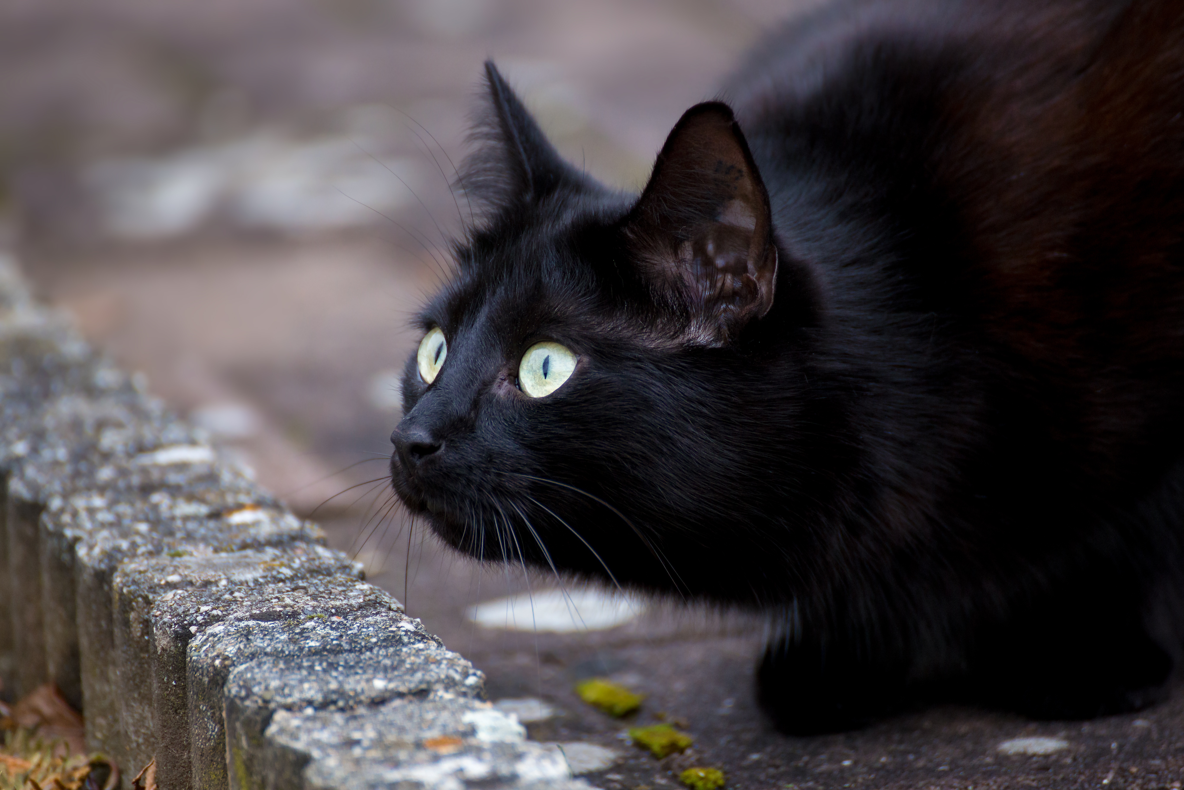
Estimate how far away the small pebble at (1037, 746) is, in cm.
187.3
